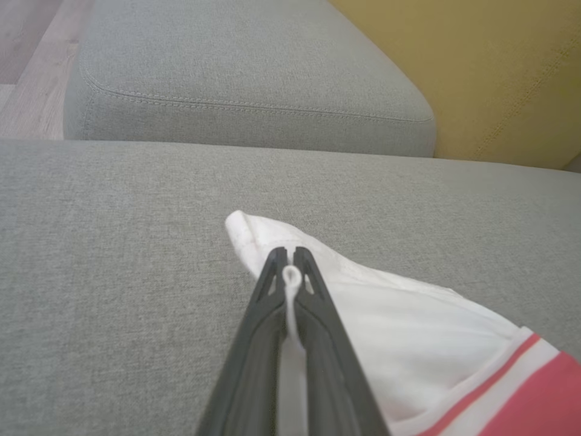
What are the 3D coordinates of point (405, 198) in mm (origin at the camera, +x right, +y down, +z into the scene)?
(94, -16, 241)

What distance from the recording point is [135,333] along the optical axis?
123mm

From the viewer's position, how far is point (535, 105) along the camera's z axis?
1.484 feet

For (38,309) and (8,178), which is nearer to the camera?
(38,309)

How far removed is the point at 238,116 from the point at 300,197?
203 millimetres

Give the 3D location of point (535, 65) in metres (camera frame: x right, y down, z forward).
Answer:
(0.358, -0.224, 0.426)

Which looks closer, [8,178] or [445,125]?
[8,178]

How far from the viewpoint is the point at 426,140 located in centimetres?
51.2

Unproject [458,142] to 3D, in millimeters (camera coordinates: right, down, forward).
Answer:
(306, -137, 541)

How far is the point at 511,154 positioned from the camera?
1.713 feet

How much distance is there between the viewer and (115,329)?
4.83 inches

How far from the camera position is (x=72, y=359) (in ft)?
0.37

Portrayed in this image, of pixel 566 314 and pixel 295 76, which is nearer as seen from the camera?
pixel 566 314

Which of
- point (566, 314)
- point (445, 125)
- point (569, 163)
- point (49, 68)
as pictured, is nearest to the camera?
point (566, 314)

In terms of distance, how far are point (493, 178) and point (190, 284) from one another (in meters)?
0.32

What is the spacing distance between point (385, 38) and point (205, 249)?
72.1cm

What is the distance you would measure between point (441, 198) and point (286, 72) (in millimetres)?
273

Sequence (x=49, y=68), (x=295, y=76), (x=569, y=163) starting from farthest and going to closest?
(x=49, y=68)
(x=569, y=163)
(x=295, y=76)

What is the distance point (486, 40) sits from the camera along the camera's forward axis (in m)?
0.48

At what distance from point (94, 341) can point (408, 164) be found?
28.2cm

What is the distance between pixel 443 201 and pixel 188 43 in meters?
0.36

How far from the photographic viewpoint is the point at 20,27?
1.01m

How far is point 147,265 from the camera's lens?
0.15 m
